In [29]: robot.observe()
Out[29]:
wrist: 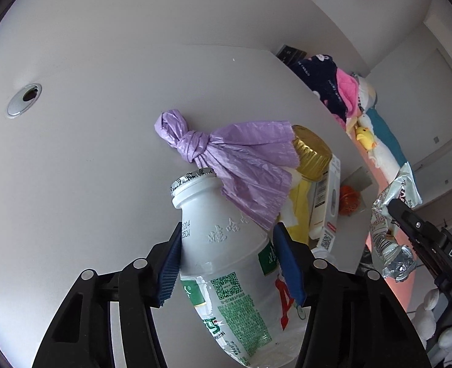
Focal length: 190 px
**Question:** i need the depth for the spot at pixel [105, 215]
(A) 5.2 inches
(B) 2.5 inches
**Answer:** A

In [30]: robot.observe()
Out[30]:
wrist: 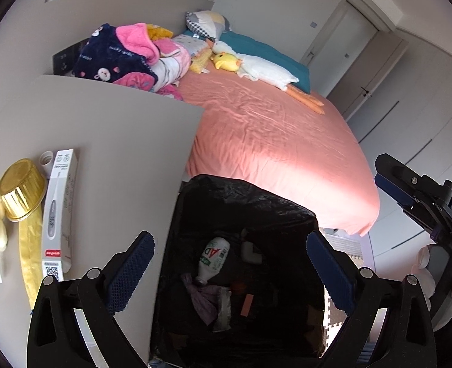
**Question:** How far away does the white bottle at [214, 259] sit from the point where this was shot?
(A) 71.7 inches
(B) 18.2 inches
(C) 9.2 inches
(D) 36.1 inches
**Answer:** B

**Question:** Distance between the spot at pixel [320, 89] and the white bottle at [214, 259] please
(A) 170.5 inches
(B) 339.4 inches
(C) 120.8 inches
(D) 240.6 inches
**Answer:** A

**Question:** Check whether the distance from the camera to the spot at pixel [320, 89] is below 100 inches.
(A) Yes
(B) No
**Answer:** B

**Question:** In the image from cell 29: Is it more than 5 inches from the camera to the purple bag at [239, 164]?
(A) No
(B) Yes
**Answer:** B

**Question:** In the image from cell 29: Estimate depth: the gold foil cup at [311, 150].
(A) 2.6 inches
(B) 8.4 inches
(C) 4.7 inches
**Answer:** B

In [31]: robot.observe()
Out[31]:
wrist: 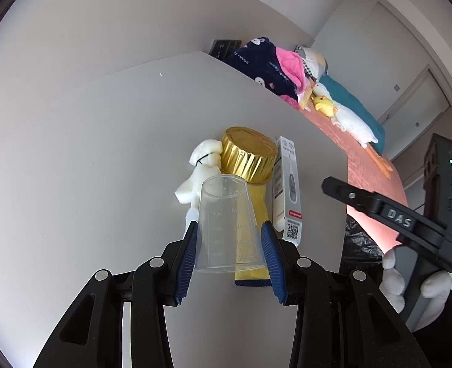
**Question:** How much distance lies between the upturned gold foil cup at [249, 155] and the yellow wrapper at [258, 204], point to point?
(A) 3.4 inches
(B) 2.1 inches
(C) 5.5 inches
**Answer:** B

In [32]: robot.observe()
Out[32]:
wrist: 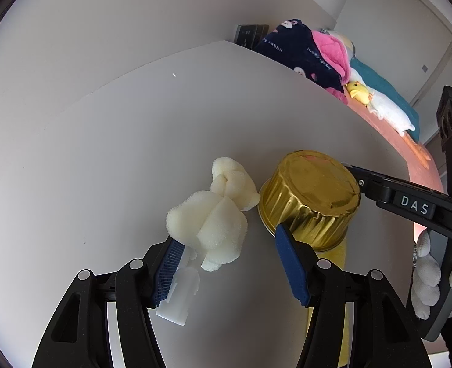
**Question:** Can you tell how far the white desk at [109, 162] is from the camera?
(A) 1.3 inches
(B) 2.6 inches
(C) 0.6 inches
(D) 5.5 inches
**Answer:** D

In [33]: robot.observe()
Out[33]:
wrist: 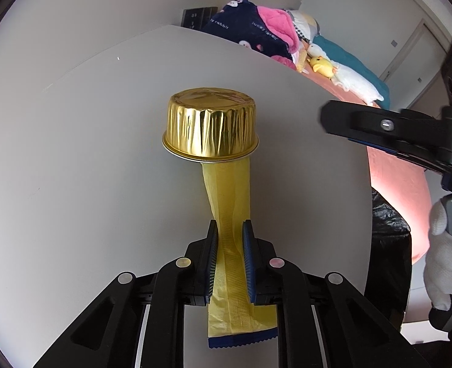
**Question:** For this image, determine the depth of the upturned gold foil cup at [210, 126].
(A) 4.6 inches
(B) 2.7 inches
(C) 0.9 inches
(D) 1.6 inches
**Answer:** A

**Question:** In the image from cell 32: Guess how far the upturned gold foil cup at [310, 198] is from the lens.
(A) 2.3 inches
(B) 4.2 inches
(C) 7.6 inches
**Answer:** B

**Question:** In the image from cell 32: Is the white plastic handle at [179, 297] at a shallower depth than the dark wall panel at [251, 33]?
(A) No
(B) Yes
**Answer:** B

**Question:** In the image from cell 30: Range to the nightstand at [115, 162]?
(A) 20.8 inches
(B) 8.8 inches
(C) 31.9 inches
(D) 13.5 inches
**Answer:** B

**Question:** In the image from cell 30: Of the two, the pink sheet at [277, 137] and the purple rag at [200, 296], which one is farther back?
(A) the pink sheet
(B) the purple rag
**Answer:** A

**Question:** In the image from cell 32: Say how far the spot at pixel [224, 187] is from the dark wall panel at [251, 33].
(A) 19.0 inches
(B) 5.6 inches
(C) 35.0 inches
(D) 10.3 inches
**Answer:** A

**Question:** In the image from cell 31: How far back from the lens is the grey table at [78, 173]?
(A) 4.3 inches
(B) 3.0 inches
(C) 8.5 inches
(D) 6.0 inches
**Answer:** D

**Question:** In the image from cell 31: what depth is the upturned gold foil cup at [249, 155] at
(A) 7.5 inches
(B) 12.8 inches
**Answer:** A

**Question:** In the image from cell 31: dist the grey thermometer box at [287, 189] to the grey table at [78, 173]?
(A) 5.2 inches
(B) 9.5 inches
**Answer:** B

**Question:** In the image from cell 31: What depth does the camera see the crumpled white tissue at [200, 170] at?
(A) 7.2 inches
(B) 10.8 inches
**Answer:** A

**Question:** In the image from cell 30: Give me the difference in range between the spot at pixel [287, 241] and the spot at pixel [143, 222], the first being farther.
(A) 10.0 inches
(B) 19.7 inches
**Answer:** A

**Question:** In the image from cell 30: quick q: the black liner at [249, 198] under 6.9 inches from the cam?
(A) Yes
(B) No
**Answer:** B

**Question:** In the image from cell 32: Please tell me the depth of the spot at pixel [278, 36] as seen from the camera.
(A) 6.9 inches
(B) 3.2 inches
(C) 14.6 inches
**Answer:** C

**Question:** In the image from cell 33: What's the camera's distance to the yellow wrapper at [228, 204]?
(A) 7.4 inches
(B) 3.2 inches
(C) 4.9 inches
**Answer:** C

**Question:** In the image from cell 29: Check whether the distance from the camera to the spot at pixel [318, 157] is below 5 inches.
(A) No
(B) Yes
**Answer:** A

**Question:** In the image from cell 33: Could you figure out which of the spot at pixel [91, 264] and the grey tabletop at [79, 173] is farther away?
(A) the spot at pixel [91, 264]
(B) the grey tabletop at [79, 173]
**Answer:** B

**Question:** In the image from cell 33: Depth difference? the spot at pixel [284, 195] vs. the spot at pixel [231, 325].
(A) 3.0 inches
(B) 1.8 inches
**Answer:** A

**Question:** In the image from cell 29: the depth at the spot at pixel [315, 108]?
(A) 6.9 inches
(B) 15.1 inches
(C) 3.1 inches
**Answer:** B

